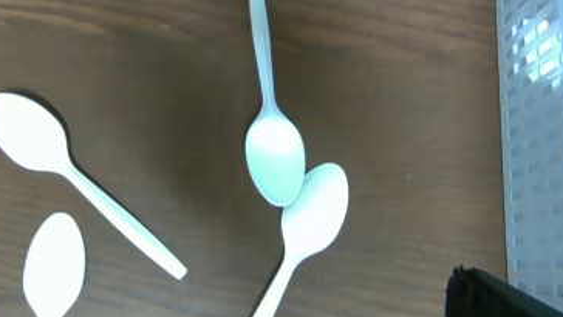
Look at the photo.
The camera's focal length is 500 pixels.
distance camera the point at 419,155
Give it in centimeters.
It's roughly 34.6 centimeters from the lens.
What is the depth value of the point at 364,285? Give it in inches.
Around 12.7 inches.
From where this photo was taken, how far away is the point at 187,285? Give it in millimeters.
Roughly 308 millimeters.
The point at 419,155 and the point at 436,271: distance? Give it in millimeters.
Around 73 millimeters.
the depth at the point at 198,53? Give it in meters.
Estimated at 0.342 meters.
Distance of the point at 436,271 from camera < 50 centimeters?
Yep
